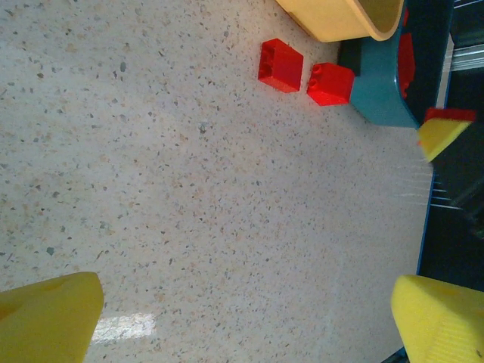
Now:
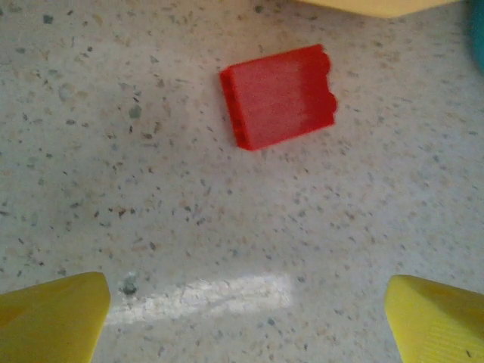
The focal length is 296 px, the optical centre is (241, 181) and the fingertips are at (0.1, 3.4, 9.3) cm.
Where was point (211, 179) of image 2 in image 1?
[247, 84]
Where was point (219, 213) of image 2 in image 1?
[247, 104]
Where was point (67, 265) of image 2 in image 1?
[179, 99]
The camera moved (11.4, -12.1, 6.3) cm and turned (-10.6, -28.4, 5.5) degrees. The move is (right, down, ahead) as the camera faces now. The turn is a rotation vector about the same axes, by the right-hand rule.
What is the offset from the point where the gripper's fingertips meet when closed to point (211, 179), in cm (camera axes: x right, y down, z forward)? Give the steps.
In image 1: (247, 84)
Lens distortion: small
With the camera's turn undone = (247, 84) rotated by (10.6, 28.4, -5.5) degrees = (402, -11)
Parallax in x = 402 - 211 = 191 px
Pixels from centre = 402 - 241 = 161 px
Depth = (focal length * move right - pixels from centre * move ahead) / parallax = (296 * 11.4 - 161 * 6.3) / 191 = (3374.4 - 1014.3) / 191 = 2360.1 / 191 = 12.4 cm
Right of the camera = (x - centre x) * depth / focal length = (211 - 241) * 12.4 / 296 = -1.3 cm
Down from the camera = (y - centre y) * depth / focal length = (179 - 181) * 12.4 / 296 = -0.1 cm
From the fingertips = (right, down, depth) - fingertips = (-1.3, -0.1, 12.4) - (0.1, 3.4, 9.3) = (-1.4, -3.5, 3.1) cm
Between the fingers? no
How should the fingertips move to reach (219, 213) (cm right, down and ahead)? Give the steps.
In image 1: (247, 104)
Lens distortion: small
With the camera's turn undone = (247, 104) rotated by (10.6, 28.4, -5.5) degrees = (403, 16)
Parallax in y = 16 - 213 = -197 px
Pixels from centre = 16 - 181 = -165 px
Depth = (focal length * move down - pixels from centre * move ahead) / parallax = (296 * (-12.1) - (-165) * 6.3) / (-197) = (-3581.6 - (-1039.5)) / (-197) = -2542.1 / (-197) = 12.9 cm
Right of the camera = (x - centre x) * depth / focal length = (219 - 241) * 12.9 / 296 = -1.0 cm
Down from the camera = (y - centre y) * depth / focal length = (213 - 181) * 12.9 / 296 = 1.4 cm
From the fingertips = (right, down, depth) - fingertips = (-1.0, 1.4, 12.9) - (0.1, 3.4, 9.3) = (-1.1, -2.0, 3.6) cm
Between the fingers? no
